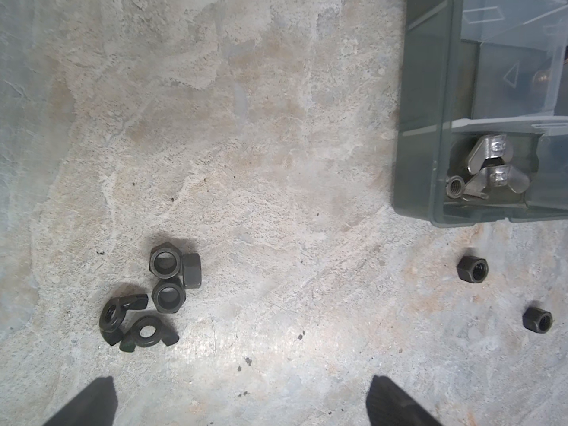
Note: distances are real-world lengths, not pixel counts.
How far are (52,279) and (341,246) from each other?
20.8 centimetres

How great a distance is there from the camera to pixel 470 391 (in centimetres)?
31.1

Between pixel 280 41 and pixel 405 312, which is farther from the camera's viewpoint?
pixel 405 312

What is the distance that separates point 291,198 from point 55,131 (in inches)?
6.32

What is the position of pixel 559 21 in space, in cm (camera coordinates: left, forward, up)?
(-17.2, 21.9, 11.4)

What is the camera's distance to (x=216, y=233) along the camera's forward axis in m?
0.204

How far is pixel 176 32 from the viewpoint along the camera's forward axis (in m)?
0.182

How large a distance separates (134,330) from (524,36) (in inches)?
13.69

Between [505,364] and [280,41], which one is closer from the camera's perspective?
[280,41]

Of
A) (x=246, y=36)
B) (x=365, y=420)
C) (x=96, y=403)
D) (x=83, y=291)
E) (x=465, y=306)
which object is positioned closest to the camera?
(x=96, y=403)

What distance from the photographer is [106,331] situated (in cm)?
16.8

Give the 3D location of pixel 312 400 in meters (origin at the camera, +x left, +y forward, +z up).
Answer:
(-0.022, 0.247, -0.149)

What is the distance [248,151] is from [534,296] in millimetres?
321

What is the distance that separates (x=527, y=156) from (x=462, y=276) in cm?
11.9

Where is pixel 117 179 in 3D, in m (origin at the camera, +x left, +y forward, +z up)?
(0.109, 0.176, 0.020)

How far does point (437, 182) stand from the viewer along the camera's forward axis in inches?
8.30

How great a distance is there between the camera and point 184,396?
20.7cm

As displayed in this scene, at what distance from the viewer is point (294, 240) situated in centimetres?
22.6

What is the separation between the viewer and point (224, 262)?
0.681ft

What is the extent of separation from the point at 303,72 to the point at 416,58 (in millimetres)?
83

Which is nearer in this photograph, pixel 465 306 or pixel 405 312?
pixel 405 312

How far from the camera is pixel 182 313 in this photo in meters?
0.200

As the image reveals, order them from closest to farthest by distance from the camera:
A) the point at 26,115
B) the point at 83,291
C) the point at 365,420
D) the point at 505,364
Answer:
1. the point at 26,115
2. the point at 83,291
3. the point at 365,420
4. the point at 505,364
